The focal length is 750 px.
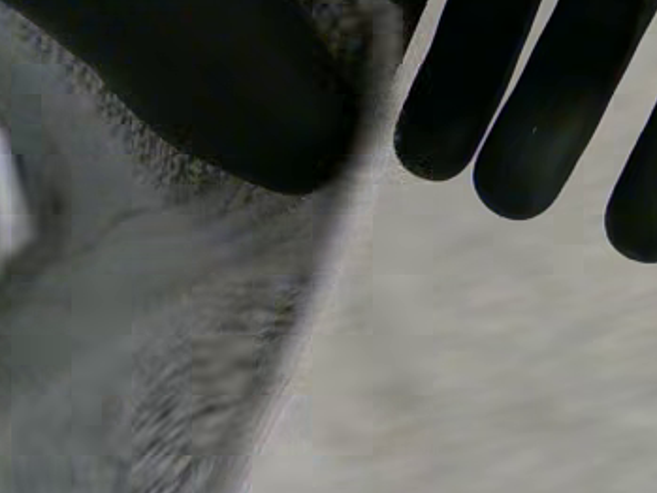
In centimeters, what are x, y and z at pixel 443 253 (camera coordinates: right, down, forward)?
(8.8, 0.5, 56.2)

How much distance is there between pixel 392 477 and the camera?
1.865 ft

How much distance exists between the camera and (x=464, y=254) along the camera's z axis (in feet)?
1.833

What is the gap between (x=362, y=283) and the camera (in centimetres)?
57.3

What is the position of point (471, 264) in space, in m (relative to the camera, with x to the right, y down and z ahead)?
(0.109, 0.014, 0.558)

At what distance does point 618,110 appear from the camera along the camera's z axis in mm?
537

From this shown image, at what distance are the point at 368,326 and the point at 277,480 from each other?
13.9 cm

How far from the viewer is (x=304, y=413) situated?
58.1cm

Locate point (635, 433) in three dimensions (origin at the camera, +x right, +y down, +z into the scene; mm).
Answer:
(231, 141, 534)

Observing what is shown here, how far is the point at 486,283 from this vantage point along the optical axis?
1.823 feet

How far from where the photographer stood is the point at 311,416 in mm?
580

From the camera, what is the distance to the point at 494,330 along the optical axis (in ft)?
1.819

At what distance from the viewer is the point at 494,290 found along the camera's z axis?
21.83 inches
